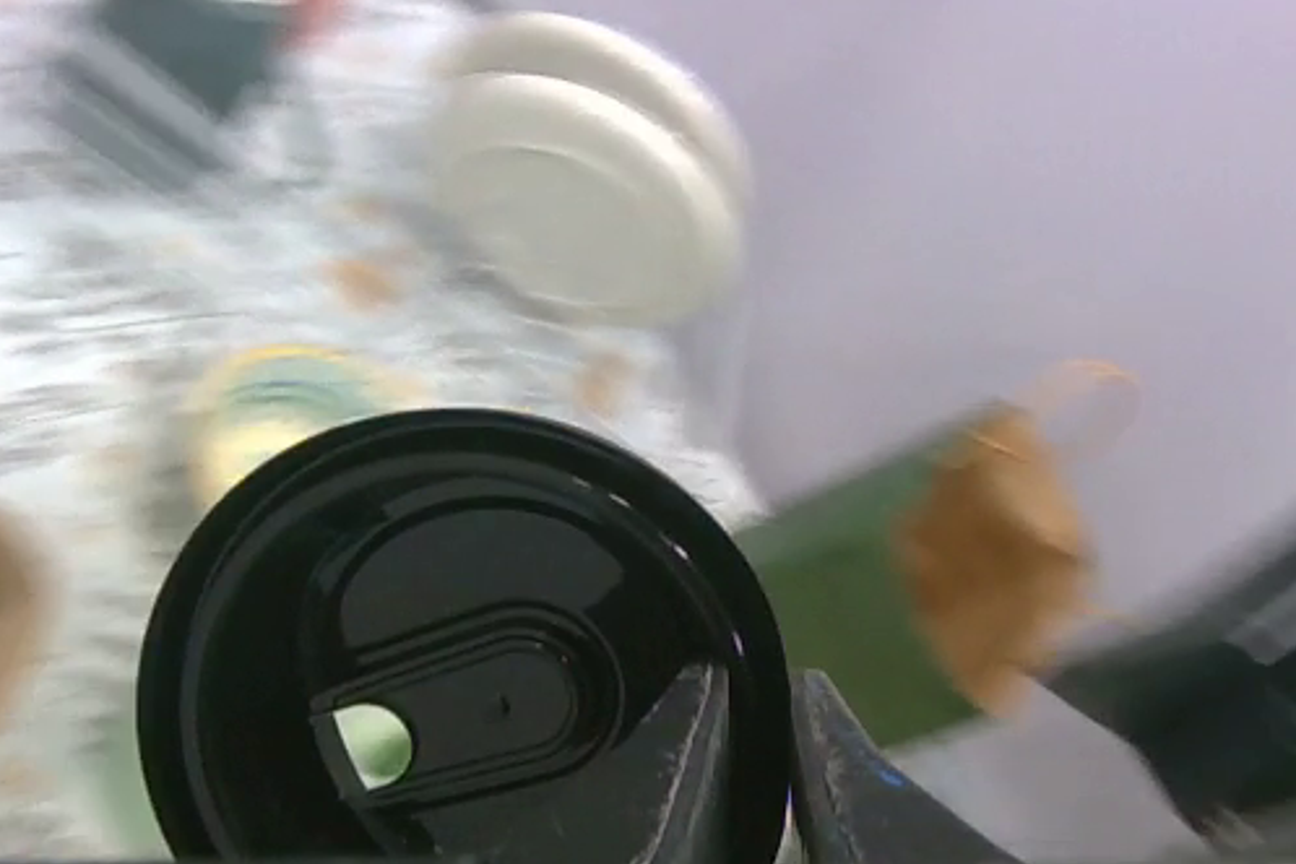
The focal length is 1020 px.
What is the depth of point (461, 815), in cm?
15.6
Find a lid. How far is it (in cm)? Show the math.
Position in the image: (592, 212)
Edges: (448, 103), (709, 298)
Apparent size = sqrt((709 - 448)**2 + (298 - 103)**2) = 326 px
Physical size ~ 18.7 cm
Depth = focal length * physical size / apparent size = 1020 * 18.7 / 326 = 58.5 cm
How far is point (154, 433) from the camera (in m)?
0.492
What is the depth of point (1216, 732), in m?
0.338
